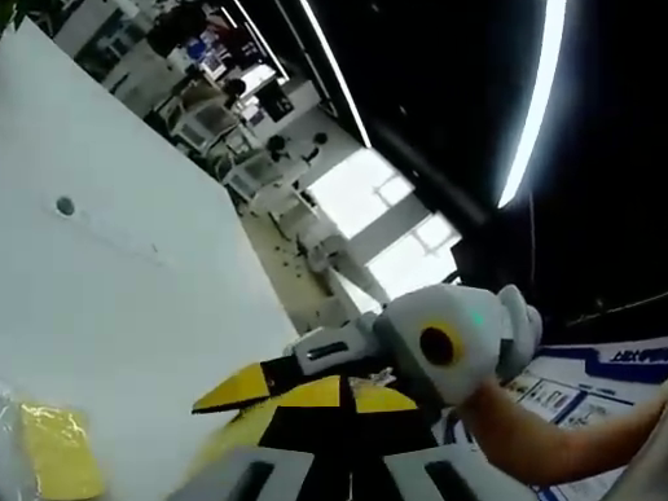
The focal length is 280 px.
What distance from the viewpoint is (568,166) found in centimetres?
162.4

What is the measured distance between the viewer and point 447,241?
4837mm

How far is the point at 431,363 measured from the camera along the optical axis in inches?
5.41

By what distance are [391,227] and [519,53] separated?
3.964m

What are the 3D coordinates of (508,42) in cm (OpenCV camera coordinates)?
(135.5, -167.4, 136.1)

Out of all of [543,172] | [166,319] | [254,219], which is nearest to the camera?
[166,319]

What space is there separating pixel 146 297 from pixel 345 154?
5845 mm

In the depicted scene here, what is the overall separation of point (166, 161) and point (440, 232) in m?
4.903

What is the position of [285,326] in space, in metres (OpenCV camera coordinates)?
(-0.147, 0.228, 0.791)

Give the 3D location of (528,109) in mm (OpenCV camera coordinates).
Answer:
(1300, -963, 1318)

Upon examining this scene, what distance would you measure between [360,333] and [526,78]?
99.27 inches

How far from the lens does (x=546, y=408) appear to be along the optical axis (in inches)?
68.38

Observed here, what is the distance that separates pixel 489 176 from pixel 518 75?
170.3 cm

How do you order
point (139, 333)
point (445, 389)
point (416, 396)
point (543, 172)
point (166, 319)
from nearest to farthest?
1. point (445, 389)
2. point (416, 396)
3. point (139, 333)
4. point (166, 319)
5. point (543, 172)

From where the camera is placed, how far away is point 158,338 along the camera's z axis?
0.342 meters

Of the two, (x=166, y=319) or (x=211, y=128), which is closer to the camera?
(x=166, y=319)

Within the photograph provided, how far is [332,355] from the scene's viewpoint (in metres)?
0.161

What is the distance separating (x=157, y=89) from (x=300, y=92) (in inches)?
174.50

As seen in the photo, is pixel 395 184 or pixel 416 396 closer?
pixel 416 396

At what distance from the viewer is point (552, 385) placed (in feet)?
6.783

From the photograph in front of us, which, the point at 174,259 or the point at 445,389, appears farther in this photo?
the point at 174,259

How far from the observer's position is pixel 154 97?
214.5 cm

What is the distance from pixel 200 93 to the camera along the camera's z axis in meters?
2.151
